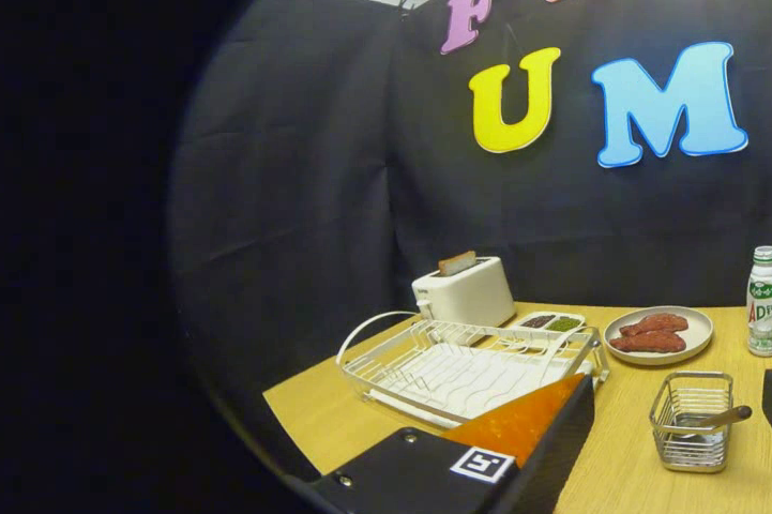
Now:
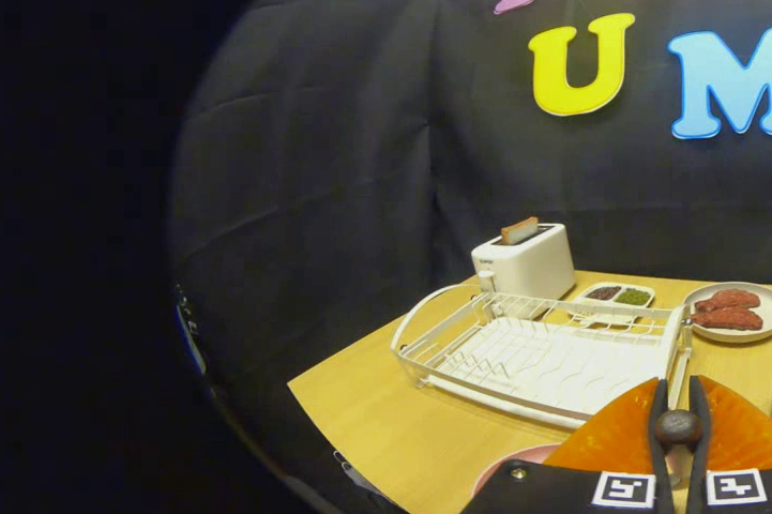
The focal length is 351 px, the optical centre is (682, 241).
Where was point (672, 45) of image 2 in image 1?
[596, 75]
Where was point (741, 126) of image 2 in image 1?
[662, 150]
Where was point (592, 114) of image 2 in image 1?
[525, 149]
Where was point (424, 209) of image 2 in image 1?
[385, 245]
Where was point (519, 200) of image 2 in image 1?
[466, 237]
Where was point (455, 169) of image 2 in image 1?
[411, 207]
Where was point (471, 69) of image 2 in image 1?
[422, 109]
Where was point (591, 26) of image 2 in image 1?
[522, 62]
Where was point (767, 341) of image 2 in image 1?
[686, 362]
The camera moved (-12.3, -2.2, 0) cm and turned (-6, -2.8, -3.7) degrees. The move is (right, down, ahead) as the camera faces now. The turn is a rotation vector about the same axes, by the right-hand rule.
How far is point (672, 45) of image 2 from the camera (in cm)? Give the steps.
Match in image 1: (596, 75)
Lens distortion: too large to triangulate
Depth ≈ 72.0 cm
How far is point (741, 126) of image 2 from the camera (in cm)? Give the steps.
Match in image 1: (662, 150)
Lens distortion: too large to triangulate
Depth ≈ 74.1 cm
